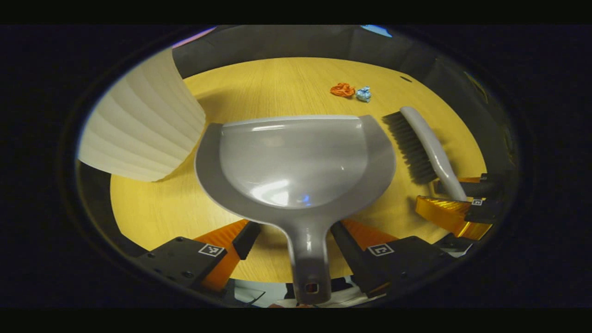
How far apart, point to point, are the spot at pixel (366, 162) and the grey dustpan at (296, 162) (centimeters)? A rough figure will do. 9 cm
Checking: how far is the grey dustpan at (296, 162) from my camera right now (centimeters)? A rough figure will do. 18 cm
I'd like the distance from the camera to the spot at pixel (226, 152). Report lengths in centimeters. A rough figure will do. 18 cm
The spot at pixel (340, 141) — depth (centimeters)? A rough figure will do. 19 cm
